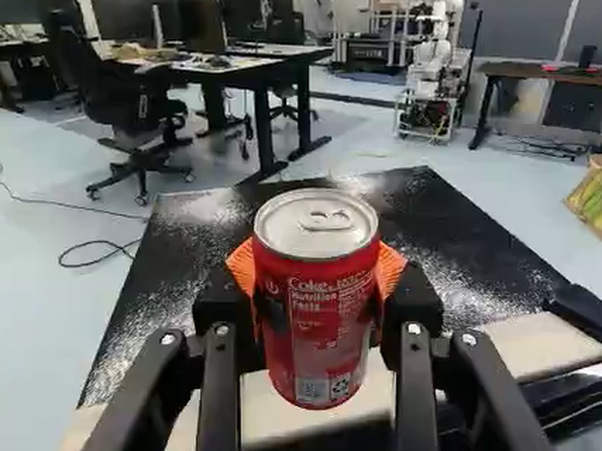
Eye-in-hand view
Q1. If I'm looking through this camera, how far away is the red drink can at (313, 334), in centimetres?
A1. 15.6

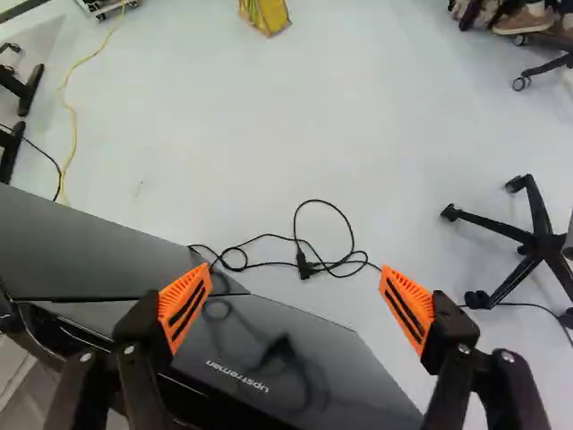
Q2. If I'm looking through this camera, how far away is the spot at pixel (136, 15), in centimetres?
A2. 180.2

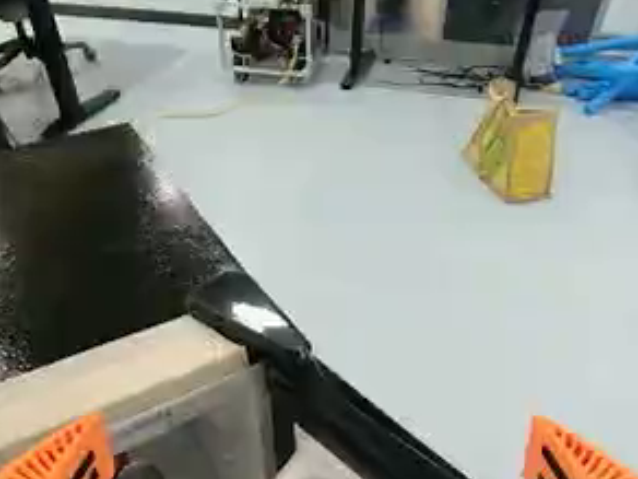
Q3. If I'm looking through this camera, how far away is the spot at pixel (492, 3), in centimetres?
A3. 312.1

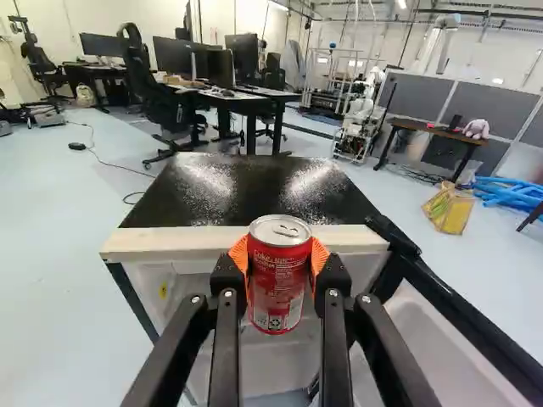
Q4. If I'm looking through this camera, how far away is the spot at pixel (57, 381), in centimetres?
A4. 71.2

